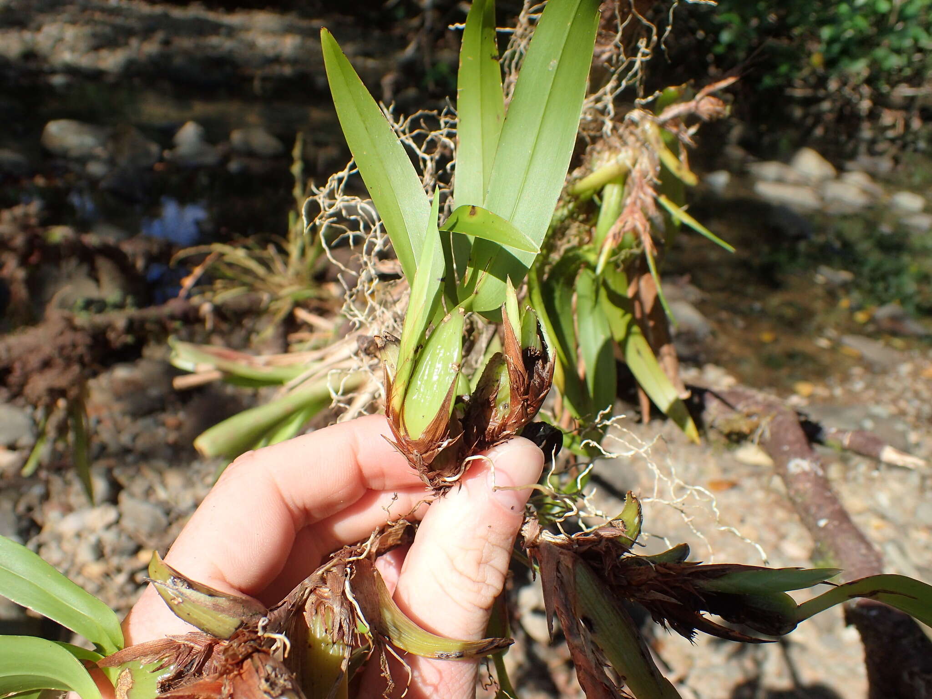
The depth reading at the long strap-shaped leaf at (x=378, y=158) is 6.8 inches.
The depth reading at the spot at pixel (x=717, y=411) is 9.9 inches.
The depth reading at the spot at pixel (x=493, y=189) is 6.8 inches.
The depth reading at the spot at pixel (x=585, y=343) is 8.7 inches.
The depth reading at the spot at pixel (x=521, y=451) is 6.6 inches.
